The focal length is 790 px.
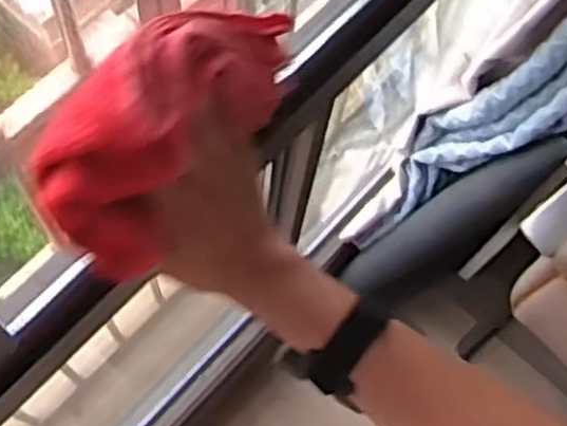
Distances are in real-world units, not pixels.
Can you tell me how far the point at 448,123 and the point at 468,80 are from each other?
0.091 m

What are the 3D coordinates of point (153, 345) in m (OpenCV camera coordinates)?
(-0.261, 0.265, 1.571)

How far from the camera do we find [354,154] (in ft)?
4.917

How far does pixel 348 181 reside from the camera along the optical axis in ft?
4.964

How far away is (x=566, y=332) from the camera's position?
111.9 centimetres

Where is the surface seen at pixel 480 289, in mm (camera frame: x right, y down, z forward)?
(399, 154, 1623)

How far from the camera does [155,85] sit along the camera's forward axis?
0.374 m

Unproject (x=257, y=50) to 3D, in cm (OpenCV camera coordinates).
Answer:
(-1.5, -9.0, 43.4)

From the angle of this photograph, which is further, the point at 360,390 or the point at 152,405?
the point at 152,405

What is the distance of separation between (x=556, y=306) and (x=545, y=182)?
228mm

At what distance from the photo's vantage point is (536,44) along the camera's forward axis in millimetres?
1078

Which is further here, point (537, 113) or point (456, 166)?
point (456, 166)

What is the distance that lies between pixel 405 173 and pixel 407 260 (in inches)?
6.72

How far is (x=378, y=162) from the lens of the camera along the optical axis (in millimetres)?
1537

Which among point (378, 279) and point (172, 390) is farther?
point (378, 279)

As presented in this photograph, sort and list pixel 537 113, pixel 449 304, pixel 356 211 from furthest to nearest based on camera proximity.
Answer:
pixel 449 304, pixel 356 211, pixel 537 113

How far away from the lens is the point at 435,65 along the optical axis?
129.8 cm

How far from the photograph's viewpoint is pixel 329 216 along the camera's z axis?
5.008 feet

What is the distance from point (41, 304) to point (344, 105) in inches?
49.69

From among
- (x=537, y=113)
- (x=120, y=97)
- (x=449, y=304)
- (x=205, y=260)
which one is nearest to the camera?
(x=120, y=97)

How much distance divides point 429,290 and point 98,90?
1401 millimetres

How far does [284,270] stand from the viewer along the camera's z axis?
484 mm

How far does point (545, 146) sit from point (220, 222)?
2.873ft
